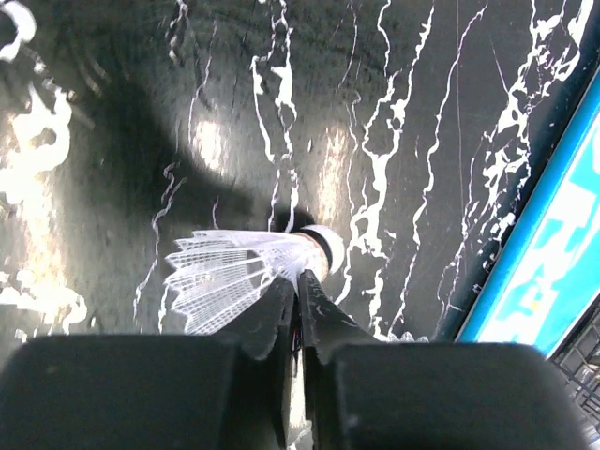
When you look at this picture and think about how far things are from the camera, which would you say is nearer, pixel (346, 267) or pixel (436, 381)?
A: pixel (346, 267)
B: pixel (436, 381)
B: pixel (436, 381)
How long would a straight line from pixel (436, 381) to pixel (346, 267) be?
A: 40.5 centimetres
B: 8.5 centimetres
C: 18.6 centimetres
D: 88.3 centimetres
C: 18.6 centimetres
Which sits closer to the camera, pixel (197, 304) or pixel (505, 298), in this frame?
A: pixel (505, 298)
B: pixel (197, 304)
B: pixel (197, 304)
